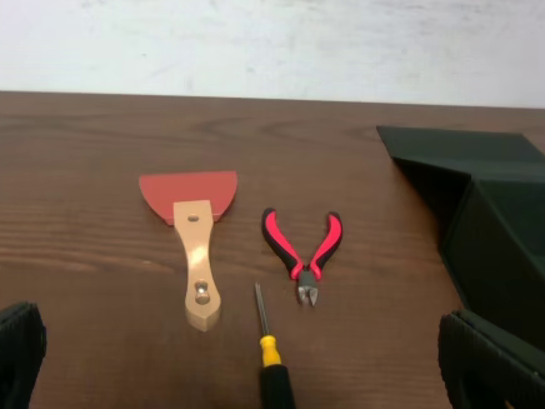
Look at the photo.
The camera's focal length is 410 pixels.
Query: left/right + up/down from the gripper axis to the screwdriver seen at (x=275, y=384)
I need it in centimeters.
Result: 2 cm right, 14 cm down
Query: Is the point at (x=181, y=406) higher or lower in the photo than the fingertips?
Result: lower
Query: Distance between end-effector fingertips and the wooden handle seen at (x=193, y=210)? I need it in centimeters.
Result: approx. 28 cm
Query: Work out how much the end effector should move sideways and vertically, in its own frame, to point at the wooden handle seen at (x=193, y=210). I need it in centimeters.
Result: 5 cm left, 11 cm down
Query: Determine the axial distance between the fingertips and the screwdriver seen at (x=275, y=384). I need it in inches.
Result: approx. 4 in
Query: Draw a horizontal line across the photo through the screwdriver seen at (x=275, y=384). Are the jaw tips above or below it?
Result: above
